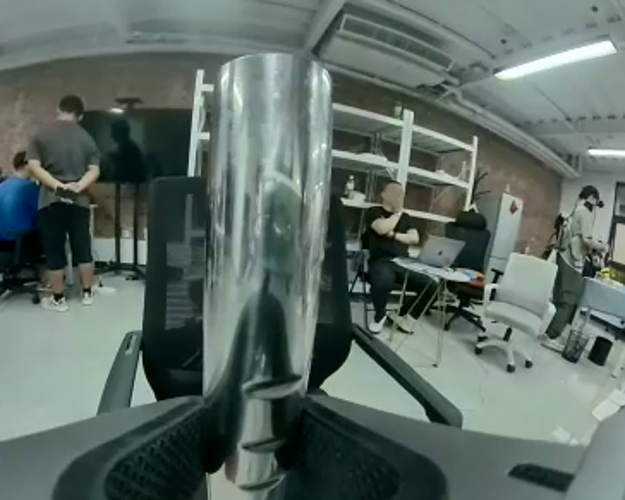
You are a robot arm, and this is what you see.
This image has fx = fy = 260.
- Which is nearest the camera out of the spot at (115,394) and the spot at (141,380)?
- the spot at (115,394)
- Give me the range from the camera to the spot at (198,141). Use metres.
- roughly 2.02 metres
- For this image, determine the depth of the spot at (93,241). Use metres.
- roughly 2.30 metres
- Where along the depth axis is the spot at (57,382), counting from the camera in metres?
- roughly 0.81 metres
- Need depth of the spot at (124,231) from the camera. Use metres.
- roughly 2.36 metres
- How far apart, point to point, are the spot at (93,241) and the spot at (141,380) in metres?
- roughly 2.18 metres
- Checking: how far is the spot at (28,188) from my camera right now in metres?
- roughly 1.30 metres
